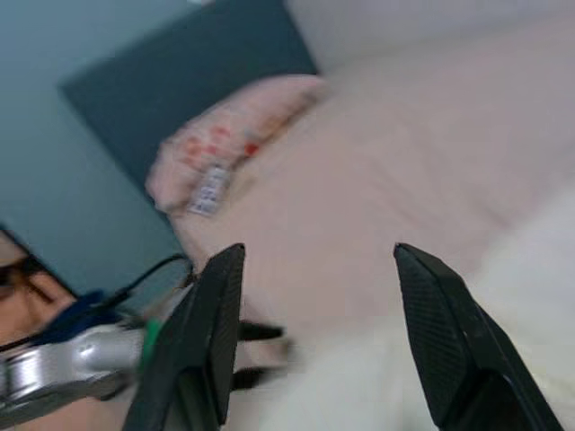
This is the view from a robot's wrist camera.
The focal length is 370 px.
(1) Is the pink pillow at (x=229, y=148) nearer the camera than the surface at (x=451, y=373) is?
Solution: nope
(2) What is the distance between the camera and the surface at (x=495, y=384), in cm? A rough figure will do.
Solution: 7 cm
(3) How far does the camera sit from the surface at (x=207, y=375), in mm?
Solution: 68 mm
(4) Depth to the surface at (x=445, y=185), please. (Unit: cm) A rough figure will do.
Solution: 48 cm
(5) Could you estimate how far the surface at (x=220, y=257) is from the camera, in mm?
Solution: 95 mm
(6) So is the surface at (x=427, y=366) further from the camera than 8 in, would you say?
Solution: nope
